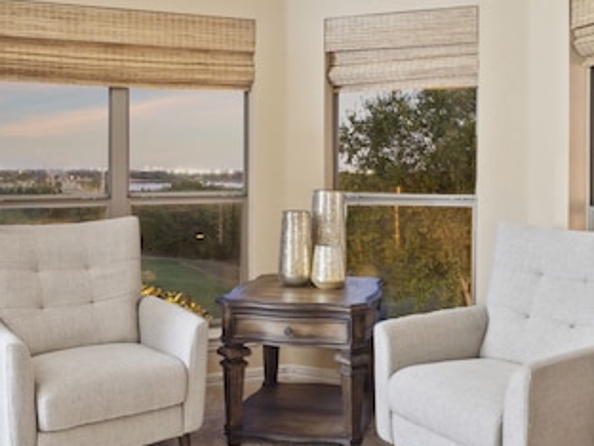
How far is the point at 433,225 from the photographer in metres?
3.97

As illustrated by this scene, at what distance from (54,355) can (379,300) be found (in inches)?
56.2

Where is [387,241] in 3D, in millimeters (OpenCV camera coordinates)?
(508, 99, 4086)

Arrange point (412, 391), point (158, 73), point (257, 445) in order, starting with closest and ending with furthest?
point (412, 391), point (257, 445), point (158, 73)

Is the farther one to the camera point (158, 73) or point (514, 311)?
point (158, 73)

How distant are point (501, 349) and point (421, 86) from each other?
1.50m

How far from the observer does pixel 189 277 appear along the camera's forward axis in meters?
4.17

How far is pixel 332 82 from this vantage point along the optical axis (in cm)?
405

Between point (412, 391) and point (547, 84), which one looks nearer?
point (412, 391)

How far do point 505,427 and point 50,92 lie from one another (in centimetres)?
281

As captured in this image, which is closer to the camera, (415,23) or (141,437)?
(141,437)

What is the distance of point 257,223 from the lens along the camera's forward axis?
13.5 ft

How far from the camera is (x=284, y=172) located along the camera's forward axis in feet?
13.6

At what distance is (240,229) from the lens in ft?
13.7

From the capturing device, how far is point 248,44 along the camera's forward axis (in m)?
4.02

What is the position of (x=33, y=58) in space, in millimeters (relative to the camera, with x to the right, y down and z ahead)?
(-1308, -821, 3653)

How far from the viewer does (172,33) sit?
3.86m

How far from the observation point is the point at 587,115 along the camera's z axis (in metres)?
3.37

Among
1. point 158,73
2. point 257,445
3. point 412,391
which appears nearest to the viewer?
point 412,391

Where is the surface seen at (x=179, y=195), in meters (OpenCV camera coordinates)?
(-0.65, -0.16, 4.08)

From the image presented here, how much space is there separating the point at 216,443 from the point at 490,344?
50.2 inches

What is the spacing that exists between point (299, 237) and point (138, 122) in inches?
46.6

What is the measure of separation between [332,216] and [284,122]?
0.86m
